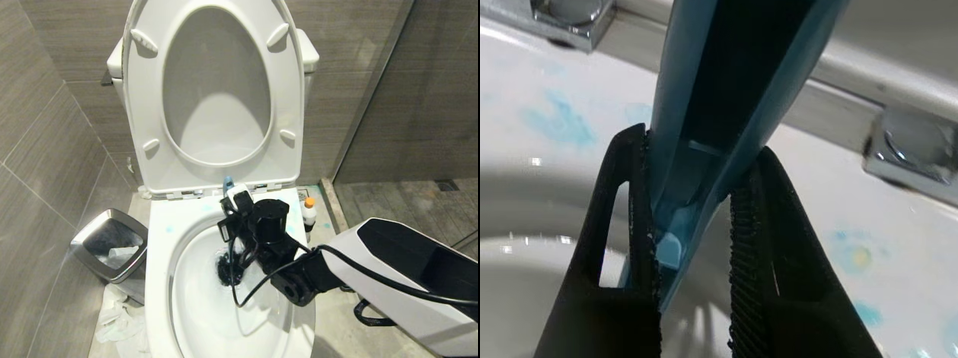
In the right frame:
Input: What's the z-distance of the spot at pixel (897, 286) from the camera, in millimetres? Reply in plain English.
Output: The spot at pixel (897, 286) sits about 175 mm away.
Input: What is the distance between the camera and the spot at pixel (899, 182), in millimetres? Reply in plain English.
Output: It's 194 mm away.
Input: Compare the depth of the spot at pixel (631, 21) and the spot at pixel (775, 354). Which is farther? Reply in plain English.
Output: The spot at pixel (631, 21) is the more distant one.
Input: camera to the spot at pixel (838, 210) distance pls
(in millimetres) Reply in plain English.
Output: It's roughly 184 mm from the lens.
